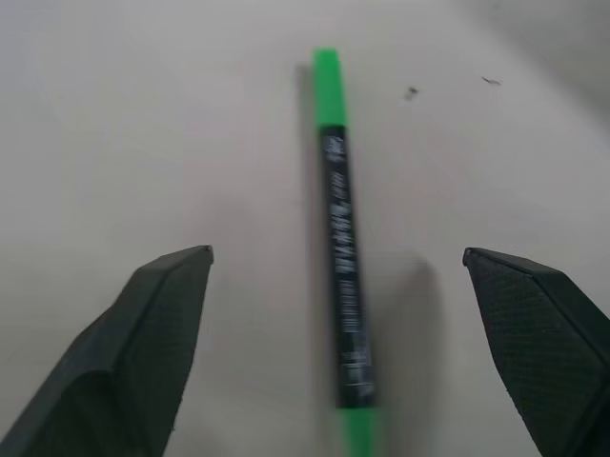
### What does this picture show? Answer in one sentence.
A slim black marker with green ends and pale writing lies on a light surface, with a dark gripper finger on either side in the foreground.

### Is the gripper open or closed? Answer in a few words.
It is open.

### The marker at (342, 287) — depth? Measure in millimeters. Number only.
113

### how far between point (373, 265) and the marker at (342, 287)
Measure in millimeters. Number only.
14

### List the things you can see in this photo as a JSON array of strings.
["black and green marker", "left gripper finger", "right gripper finger", "pale surface"]

